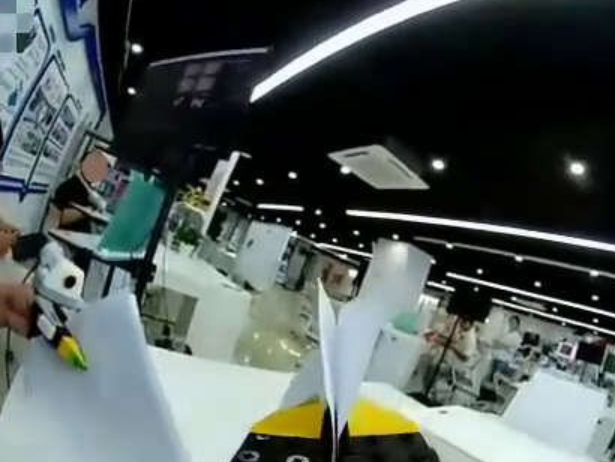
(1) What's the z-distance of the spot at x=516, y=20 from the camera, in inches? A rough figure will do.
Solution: It's roughly 52 inches from the lens.
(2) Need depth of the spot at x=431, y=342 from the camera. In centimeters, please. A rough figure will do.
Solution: Maybe 380 centimeters.
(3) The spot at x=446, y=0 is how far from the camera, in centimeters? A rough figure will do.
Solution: Approximately 119 centimeters.
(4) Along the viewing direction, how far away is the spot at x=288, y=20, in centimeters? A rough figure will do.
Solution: That's 225 centimeters.
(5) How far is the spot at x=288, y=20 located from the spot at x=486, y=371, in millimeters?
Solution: Close to 5001 millimeters.
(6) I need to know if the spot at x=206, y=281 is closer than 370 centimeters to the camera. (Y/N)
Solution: Y
